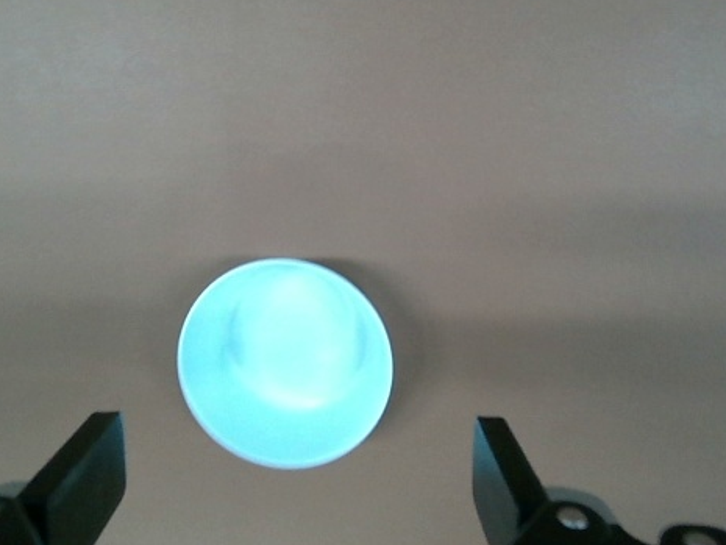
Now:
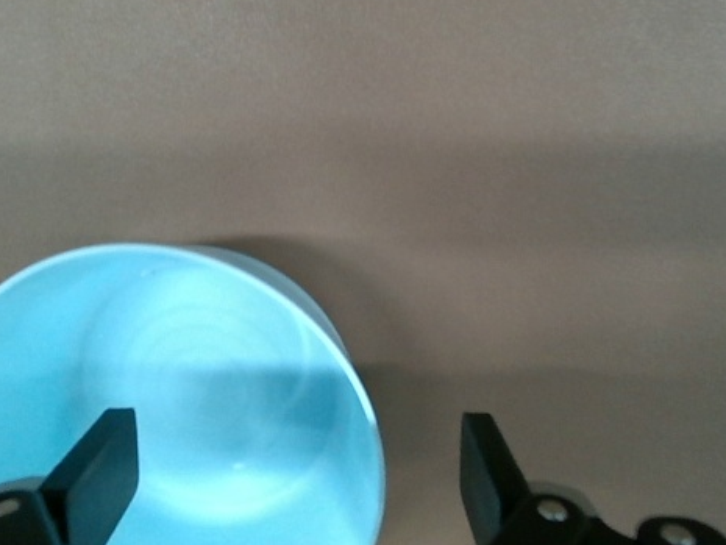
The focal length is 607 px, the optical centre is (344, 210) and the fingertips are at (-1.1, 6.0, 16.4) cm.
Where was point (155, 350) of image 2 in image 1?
[271, 316]
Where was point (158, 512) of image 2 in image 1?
[266, 405]
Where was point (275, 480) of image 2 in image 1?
[329, 386]
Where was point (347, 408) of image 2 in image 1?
[375, 345]
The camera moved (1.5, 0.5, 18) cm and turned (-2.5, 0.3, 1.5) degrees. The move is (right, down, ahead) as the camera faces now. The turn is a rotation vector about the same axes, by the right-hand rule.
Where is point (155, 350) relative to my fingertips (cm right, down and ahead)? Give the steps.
Match in image 1: (271, 316)
Lens distortion: small
Corrected for the turn = (271, 316) rotated by (2.5, -0.3, -1.5) degrees = (271, 291)
Shift in x = 271 - 155 = 116 px
Pixels from centre = 271 - 344 = -73 px
Depth = (focal length × move right - pixels from centre × move ahead) / shift = (607 × 1.5 - (-73) × 18) / 116 = (910.5 - (-1314)) / 116 = 2224.5 / 116 = 19.2 cm
Right of the camera = (x - centre x) × depth / focal length = (155 - 344) × 19.2 / 607 = -6.0 cm
Down from the camera = (y - centre y) × depth / focal length = (350 - 210) × 19.2 / 607 = 4.4 cm
From the fingertips = (right, down, depth) - fingertips = (-6.0, 4.4, 19.2) - (-1.1, 6.0, 16.4) = (-4.9, -1.6, 2.8) cm
Between the fingers? no
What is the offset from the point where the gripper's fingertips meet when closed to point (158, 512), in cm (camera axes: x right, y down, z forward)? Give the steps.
Match in image 1: (266, 405)
Lens distortion: small
Corrected for the turn = (266, 405) rotated by (2.5, -0.3, -1.5) degrees = (269, 378)
Shift in y = 378 - 512 = -134 px
Pixels from centre = 378 - 210 = 168 px
Depth = (focal length × move down - pixels from centre × move ahead) / shift = (607 × 0.5 - 168 × 18) / (-134) = (303.5 - 3024) / (-134) = -2720.5 / (-134) = 20.3 cm
Right of the camera ≈ -6.3 cm
Down from the camera ≈ 10.3 cm
From the fingertips = (right, down, depth) - fingertips = (-6.3, 10.3, 20.3) - (-1.1, 6.0, 16.4) = (-5.2, 4.3, 3.9) cm
Between the fingers? no
